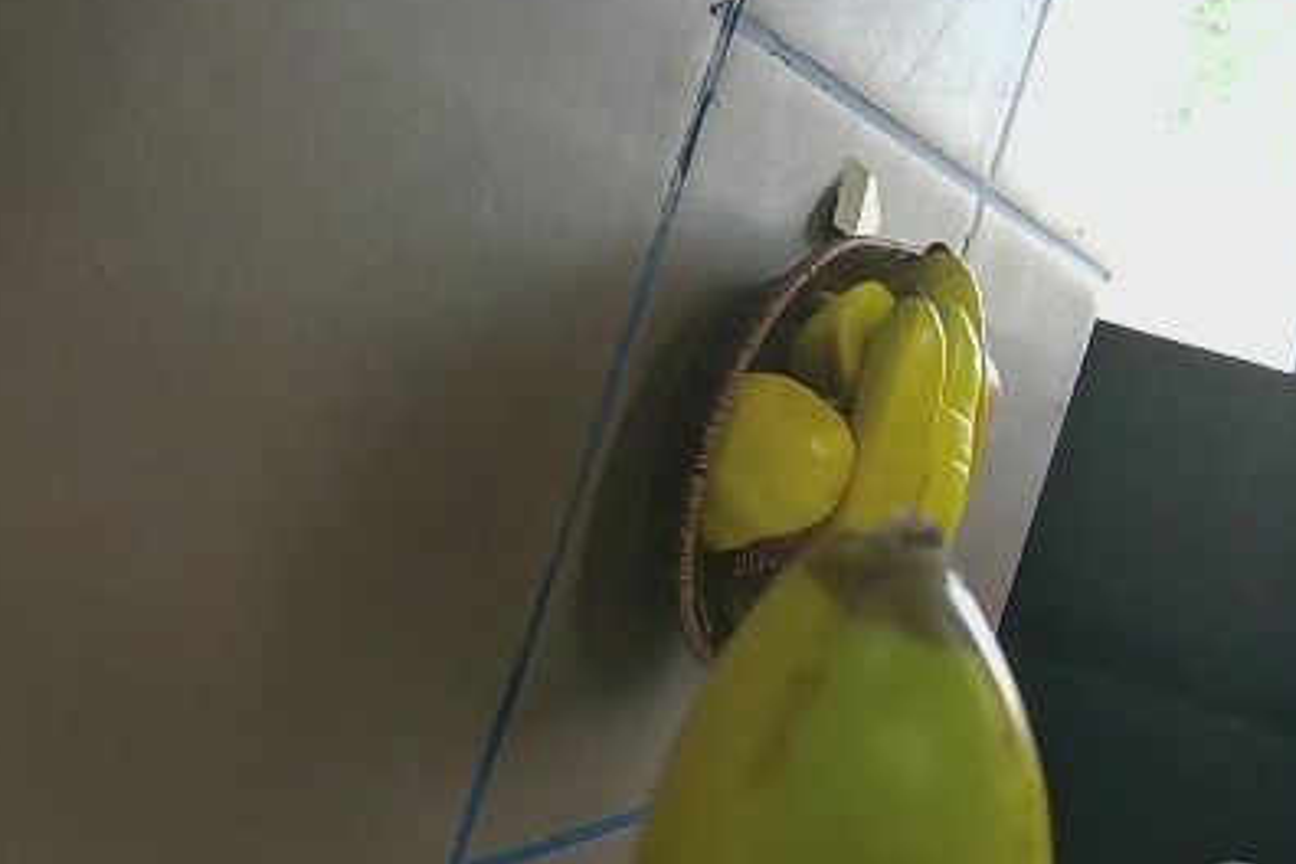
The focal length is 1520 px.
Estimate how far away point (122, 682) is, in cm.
45.8
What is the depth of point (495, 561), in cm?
61.9
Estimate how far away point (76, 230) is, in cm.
40.1
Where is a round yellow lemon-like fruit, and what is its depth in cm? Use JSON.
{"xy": [780, 453], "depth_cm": 66.8}
